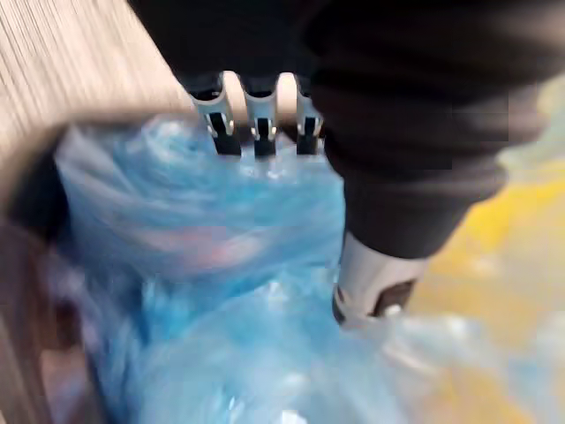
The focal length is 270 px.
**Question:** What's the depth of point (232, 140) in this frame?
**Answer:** around 15.5 cm

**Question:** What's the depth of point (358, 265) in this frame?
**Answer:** around 7.9 cm

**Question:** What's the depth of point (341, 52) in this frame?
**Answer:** around 5.1 cm

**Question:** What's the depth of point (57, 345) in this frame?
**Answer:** around 16.3 cm

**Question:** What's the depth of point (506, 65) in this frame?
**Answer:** around 4.9 cm

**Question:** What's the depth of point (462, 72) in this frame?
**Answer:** around 5.0 cm

